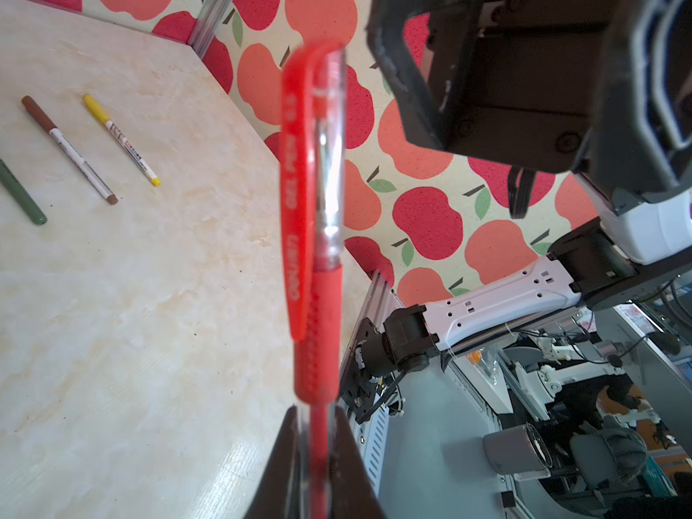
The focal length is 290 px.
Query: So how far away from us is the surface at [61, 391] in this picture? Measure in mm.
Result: Approximately 216 mm.
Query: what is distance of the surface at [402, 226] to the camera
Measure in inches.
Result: Close to 30.2 in.
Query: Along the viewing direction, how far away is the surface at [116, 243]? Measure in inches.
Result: Approximately 12.0 in.
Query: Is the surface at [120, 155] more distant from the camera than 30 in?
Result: no
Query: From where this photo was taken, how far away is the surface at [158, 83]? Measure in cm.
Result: Roughly 50.1 cm.
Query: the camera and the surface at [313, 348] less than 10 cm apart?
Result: yes
